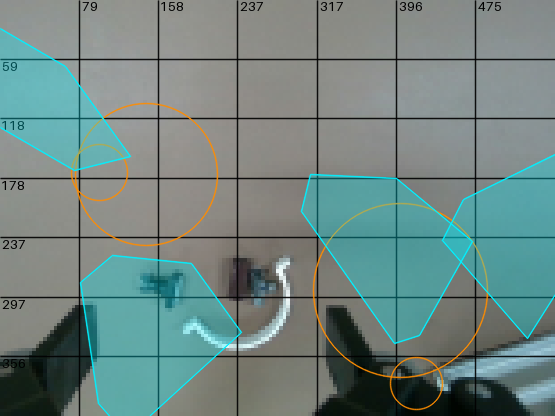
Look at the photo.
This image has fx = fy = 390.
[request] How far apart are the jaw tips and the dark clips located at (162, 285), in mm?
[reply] 449 millimeters.
